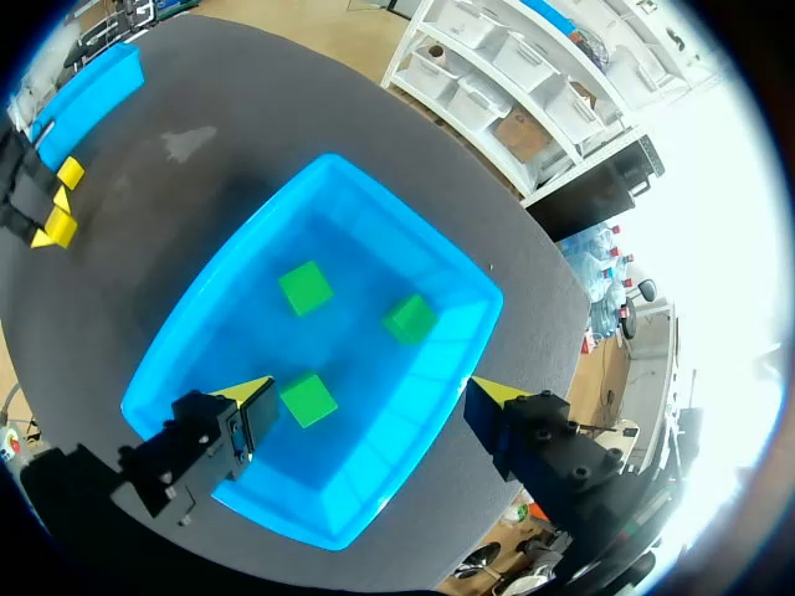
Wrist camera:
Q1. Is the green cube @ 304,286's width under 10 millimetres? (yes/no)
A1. no

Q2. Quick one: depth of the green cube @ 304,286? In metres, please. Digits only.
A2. 0.173

